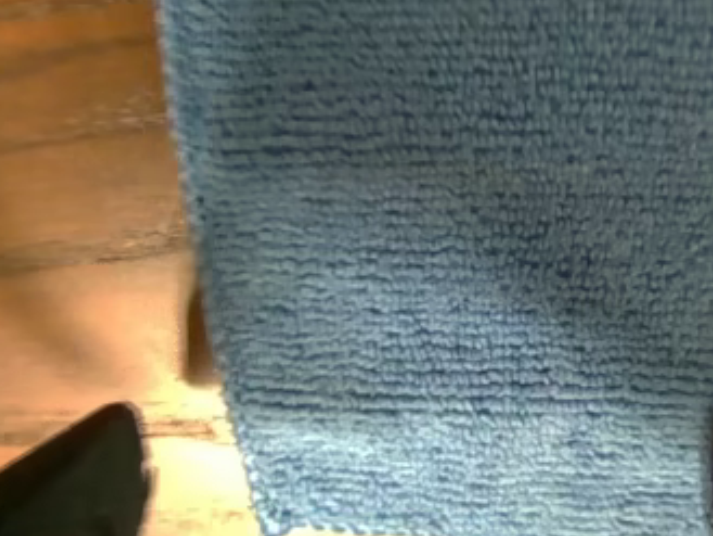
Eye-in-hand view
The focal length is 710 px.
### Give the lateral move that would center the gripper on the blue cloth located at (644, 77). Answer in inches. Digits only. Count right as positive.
1.1

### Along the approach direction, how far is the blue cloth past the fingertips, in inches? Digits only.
0.5

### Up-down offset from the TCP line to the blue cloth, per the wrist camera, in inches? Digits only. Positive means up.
1.9

